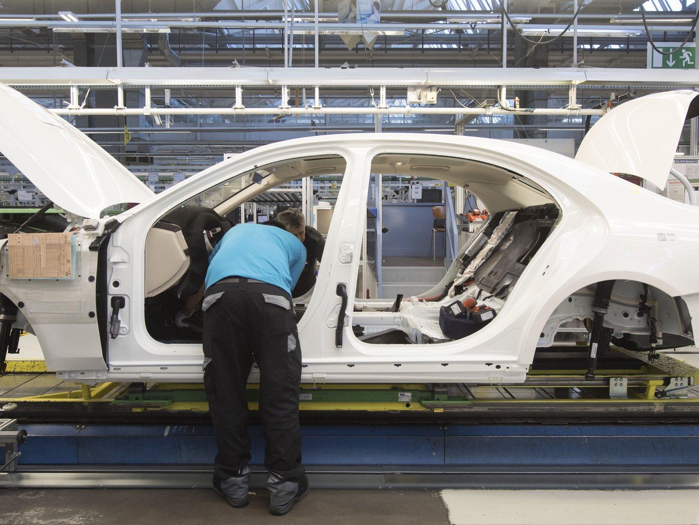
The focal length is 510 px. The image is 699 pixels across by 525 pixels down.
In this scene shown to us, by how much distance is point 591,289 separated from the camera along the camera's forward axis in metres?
2.77

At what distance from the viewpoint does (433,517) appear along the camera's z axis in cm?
243

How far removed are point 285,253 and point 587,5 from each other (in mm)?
7145

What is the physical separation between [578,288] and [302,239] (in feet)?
5.07

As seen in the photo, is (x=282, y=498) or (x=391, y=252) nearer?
(x=282, y=498)

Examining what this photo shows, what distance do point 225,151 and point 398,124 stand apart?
446 cm

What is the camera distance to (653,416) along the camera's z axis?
2945mm

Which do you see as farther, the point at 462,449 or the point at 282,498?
the point at 462,449

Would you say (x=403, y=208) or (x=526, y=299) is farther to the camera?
(x=403, y=208)

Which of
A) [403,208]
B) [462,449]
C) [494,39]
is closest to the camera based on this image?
[462,449]

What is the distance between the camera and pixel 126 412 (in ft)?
9.53

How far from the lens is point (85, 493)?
8.65ft

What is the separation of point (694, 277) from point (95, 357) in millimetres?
3004

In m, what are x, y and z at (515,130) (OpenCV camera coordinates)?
(4.08, -3.23, 12.54)

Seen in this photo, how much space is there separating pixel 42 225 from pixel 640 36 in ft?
40.8

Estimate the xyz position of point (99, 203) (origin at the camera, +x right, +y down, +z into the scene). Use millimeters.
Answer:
(-1320, -309, 2707)

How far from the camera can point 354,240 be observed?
8.48 feet

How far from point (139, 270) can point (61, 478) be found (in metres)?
1.22

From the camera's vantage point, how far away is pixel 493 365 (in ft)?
8.40

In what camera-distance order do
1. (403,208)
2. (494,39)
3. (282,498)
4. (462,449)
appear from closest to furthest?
(282,498) < (462,449) < (403,208) < (494,39)

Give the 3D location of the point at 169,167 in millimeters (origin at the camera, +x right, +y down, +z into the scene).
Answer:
(-4765, -2519, 13607)

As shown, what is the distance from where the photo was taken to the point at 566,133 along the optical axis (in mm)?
16843

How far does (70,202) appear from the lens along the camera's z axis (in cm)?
259
